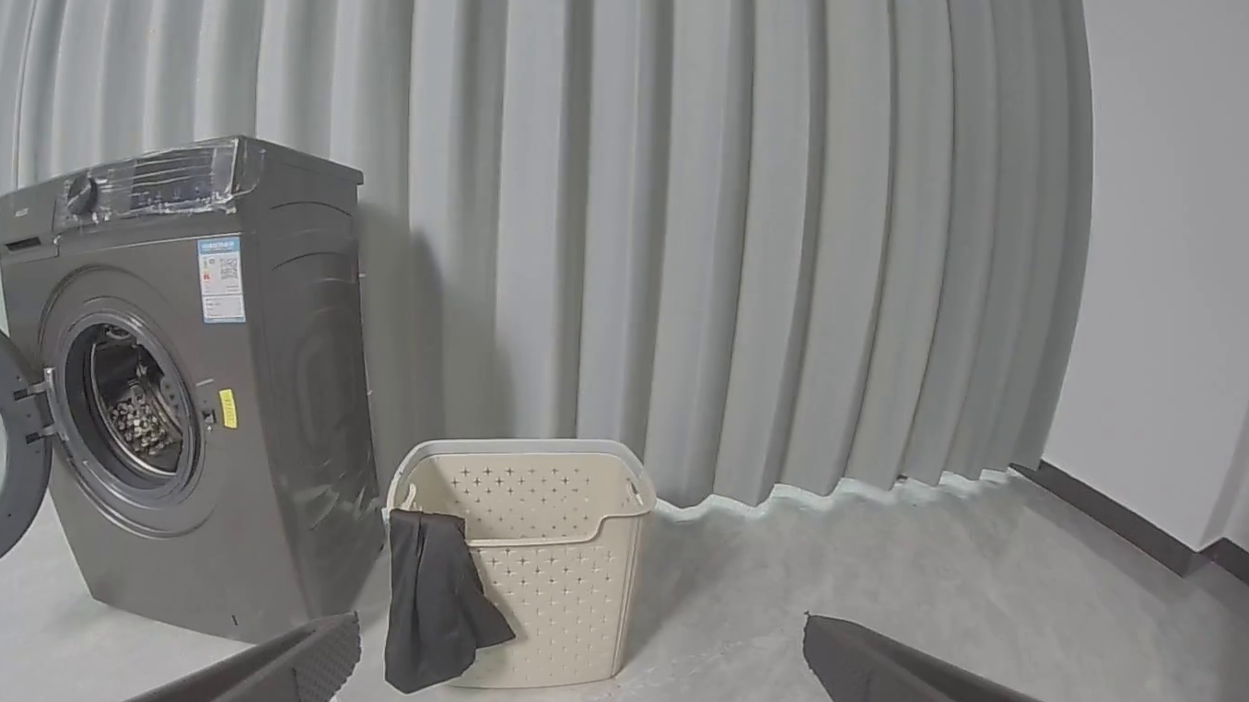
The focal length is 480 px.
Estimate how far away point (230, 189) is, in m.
0.489
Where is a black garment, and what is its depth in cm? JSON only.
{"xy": [444, 614], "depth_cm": 58.1}
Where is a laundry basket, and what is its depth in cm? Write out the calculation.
Pixel: (554, 516)
Endpoints: (521, 440), (521, 686)
Size in the image = 686 − 440 = 246 px
Physical size ≈ 42.1 cm
Depth = focal length × physical size ÷ size in the image = 480 × 42.1 ÷ 246 = 82.1 cm
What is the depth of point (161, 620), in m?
0.699
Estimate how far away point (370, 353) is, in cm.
109.5
